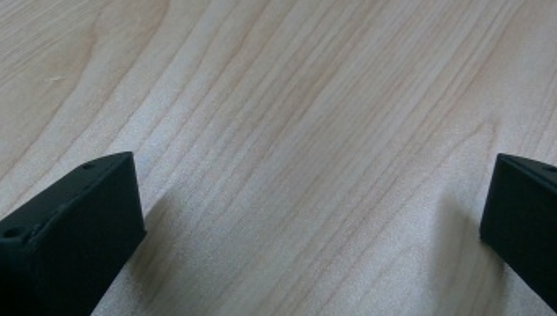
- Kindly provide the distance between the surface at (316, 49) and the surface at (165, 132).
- 0.058 m.
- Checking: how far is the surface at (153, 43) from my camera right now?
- 0.125 m.
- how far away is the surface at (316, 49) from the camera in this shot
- 0.123 m.
